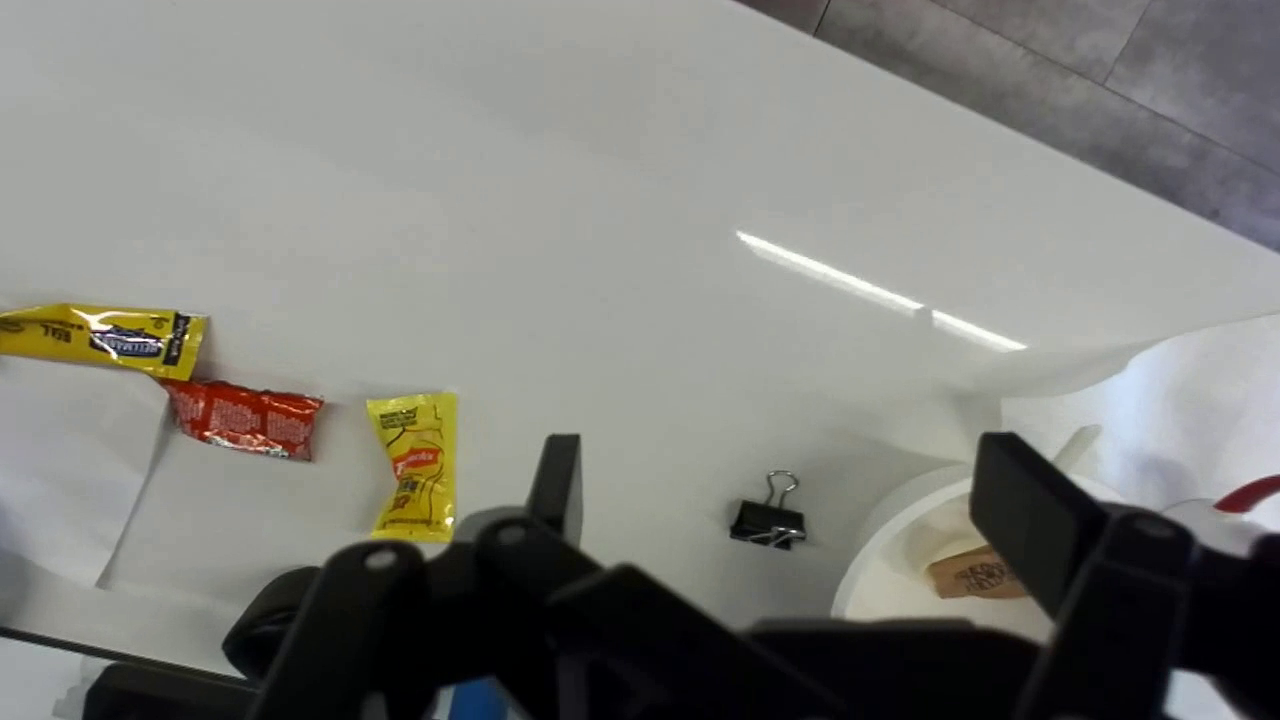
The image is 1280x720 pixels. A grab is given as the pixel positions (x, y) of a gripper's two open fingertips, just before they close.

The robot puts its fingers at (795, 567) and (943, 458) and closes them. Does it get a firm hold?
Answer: Yes

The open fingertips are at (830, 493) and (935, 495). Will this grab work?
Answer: No

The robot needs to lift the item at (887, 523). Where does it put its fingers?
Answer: [[844, 466], [901, 540]]

